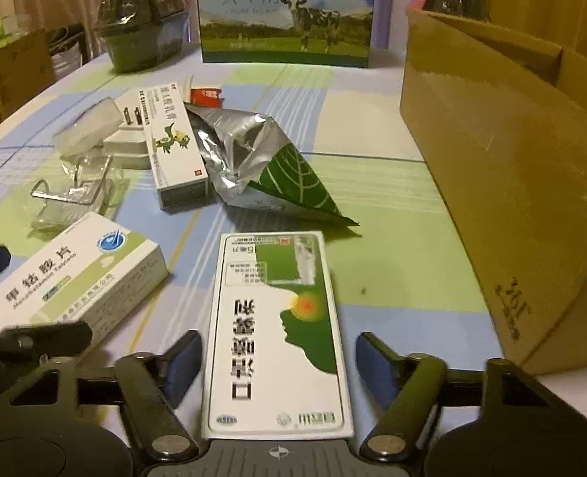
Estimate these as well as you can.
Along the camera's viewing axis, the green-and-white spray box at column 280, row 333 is 5 inches out.
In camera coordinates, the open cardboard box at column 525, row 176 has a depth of 6 inches.
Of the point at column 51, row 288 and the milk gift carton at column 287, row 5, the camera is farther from the milk gift carton at column 287, row 5.
